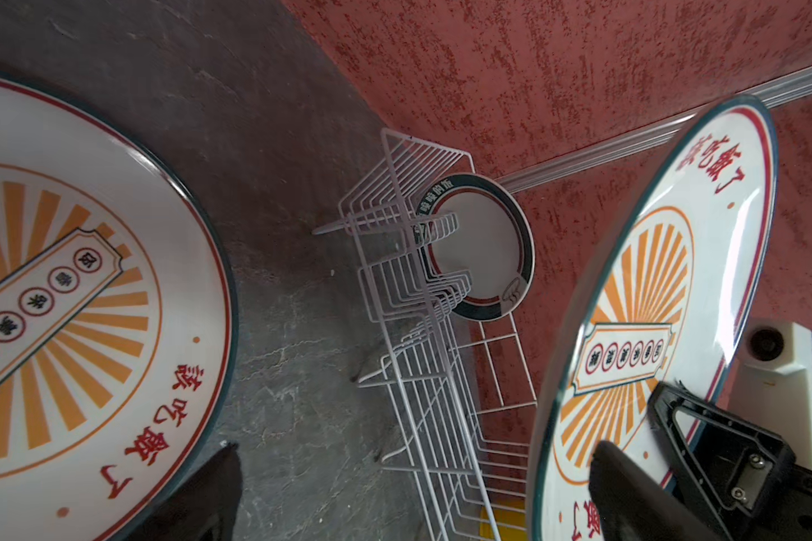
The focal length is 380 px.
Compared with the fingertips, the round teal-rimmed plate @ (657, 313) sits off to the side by 11.8 centimetres to the right.
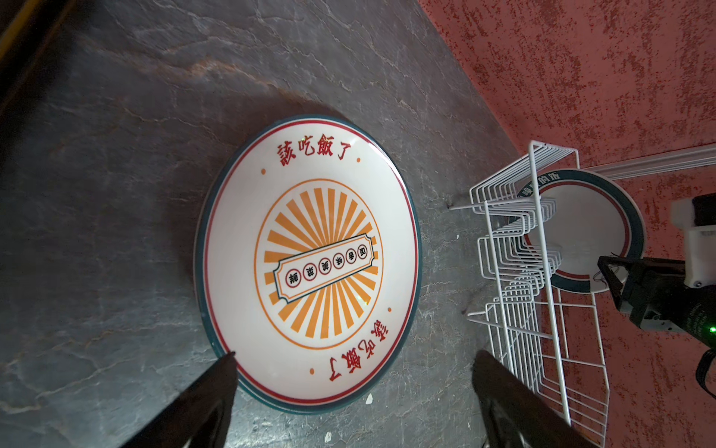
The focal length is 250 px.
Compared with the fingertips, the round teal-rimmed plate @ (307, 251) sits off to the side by 3.5 centimetres to the left.
